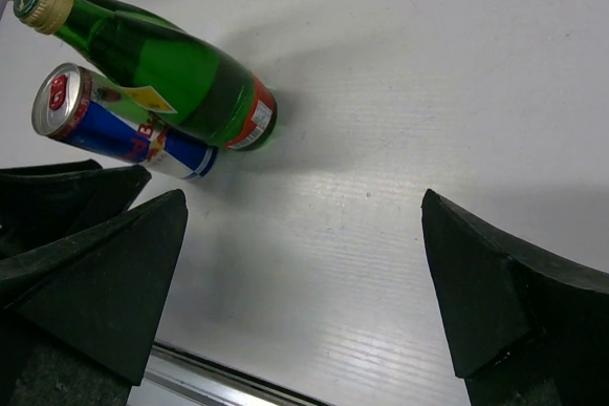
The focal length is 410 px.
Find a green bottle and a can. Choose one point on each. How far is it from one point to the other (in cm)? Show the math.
Green bottle: pixel (176, 76), depth ≈ 25.2 cm
Can: pixel (83, 111), depth ≈ 25.7 cm
Difference in the image plane ≈ 6.4 cm
Depth difference = 25.7 − 25.2 = 0.5 cm
Total distance = √(difference in the image plane² + depth difference²) = √(6.4² + 0.5²) = 6.4 cm
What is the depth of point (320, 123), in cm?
32.1
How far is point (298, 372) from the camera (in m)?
0.275
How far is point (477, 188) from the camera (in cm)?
25.4
